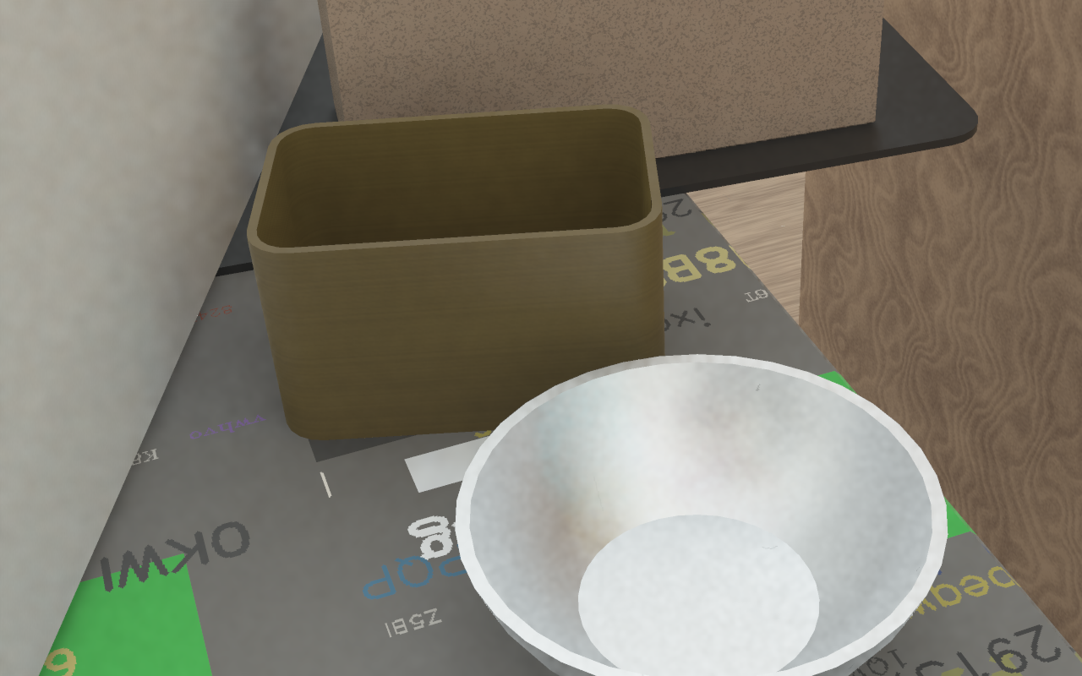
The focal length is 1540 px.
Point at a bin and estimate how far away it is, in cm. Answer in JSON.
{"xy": [461, 296], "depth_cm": 36.5}
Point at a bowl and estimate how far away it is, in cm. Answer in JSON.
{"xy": [701, 522], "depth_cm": 35.3}
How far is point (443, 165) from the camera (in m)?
0.41
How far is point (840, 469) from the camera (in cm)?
34.3
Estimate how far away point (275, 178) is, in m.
0.39
